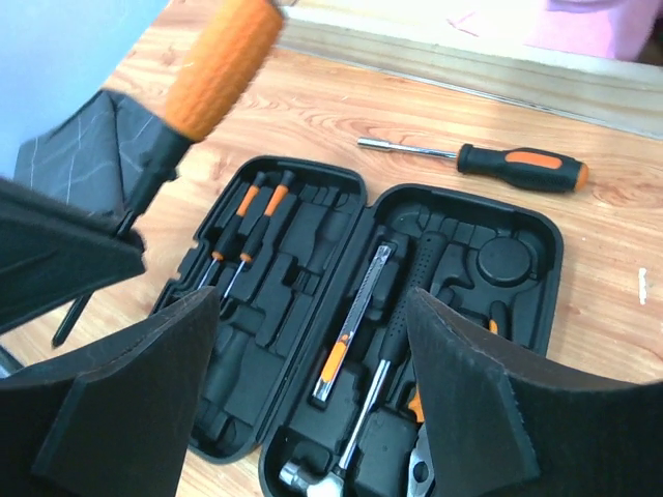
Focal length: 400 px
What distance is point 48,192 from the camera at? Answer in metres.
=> Looks like 0.508 metres.
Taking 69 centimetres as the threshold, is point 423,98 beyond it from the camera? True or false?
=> False.
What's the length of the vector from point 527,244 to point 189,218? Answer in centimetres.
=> Best guess: 33.3 centimetres.
